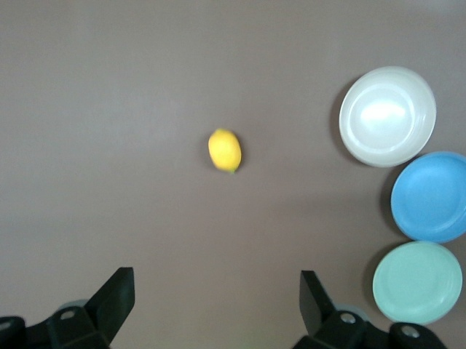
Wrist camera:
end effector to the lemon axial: 400 millimeters
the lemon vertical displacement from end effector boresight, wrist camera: 82 millimeters up
